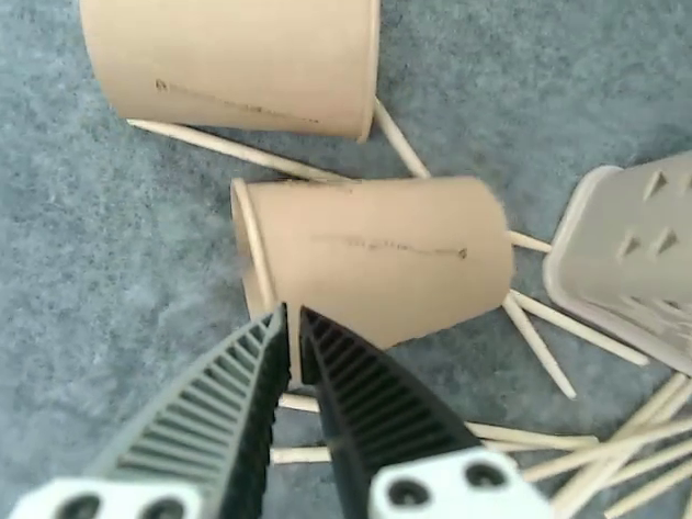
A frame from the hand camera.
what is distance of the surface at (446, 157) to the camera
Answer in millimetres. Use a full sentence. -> In this image, the depth of the surface at (446, 157) is roughly 227 millimetres.
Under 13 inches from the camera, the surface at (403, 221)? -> yes
